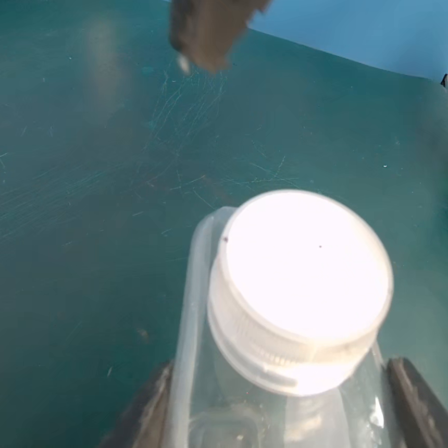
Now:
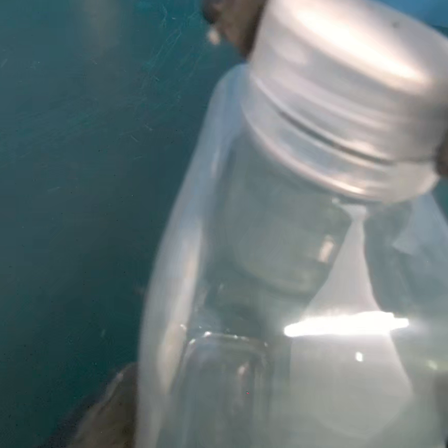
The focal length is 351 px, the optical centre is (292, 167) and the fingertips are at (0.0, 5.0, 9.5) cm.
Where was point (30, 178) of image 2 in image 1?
[47, 235]
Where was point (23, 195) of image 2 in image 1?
[41, 250]
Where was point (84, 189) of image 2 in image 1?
[94, 244]
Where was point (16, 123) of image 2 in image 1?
[35, 185]
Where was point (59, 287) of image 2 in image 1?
[72, 333]
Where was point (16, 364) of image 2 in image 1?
[35, 402]
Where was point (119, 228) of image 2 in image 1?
[124, 278]
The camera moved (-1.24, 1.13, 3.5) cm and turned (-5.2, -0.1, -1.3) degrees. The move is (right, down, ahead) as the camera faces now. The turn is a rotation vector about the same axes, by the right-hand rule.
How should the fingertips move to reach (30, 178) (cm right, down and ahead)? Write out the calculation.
Same point in image 1: (47, 235)
Lens distortion: small
With the camera's turn undone = (47, 235) rotated by (5.2, 0.1, 1.3) degrees = (50, 197)
Shift in x = 50 - 30 = 20 px
Pixels from centre = 50 - 292 = -242 px
Depth = (focal length · move right - pixels from centre · move ahead) / shift = (351 · (-1.24) - (-242) · 3.5) / 20 = (-435.24 - (-847)) / 20 = 411.76 / 20 = 20.6 cm
Right of the camera = (x - centre x) · depth / focal length = (30 - 292) · 20.6 / 351 = -15.4 cm
Down from the camera = (y - centre y) · depth / focal length = (178 - 167) · 20.6 / 351 = 0.6 cm
Offset = (right, down, depth) - fingertips = (-15.4, 0.6, 20.6) - (0.0, 5.0, 9.5) = (-15.4, -4.4, 11.1) cm
Between the fingers? no
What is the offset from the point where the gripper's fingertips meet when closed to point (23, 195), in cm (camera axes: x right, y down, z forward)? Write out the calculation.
Same point in image 1: (41, 250)
Lens distortion: small
With the camera's turn undone = (41, 250) rotated by (5.2, 0.1, 1.3) degrees = (45, 211)
Shift in x = 45 - 23 = 22 px
Pixels from centre = 45 - 292 = -247 px
Depth = (focal length · move right - pixels from centre · move ahead) / shift = (351 · (-1.24) - (-247) · 3.5) / 22 = (-435.24 - (-864.5)) / 22 = 429.26 / 22 = 19.5 cm
Right of the camera ≈ -15.0 cm
Down from the camera ≈ 1.4 cm
Offset = (right, down, depth) - fingertips = (-15.0, 1.4, 19.5) - (0.0, 5.0, 9.5) = (-15.0, -3.6, 10.0) cm
Between the fingers? no
